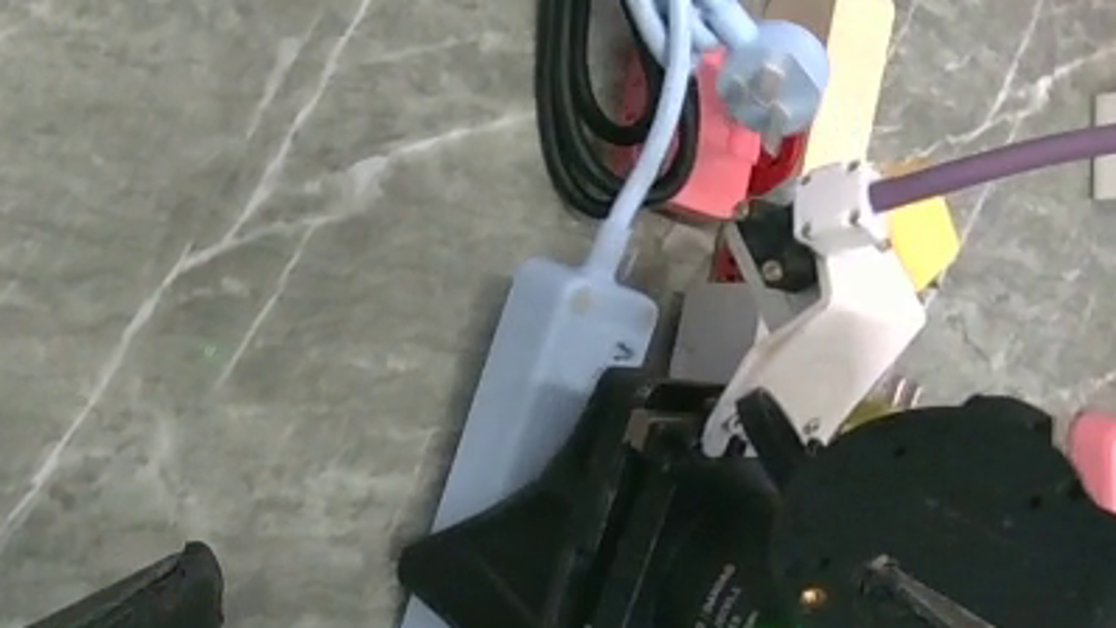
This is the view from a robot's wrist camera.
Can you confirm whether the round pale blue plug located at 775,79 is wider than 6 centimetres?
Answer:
No
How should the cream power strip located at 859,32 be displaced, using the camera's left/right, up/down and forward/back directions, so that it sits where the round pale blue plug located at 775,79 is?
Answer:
4.1 centimetres left, 3.5 centimetres down and 4.9 centimetres back
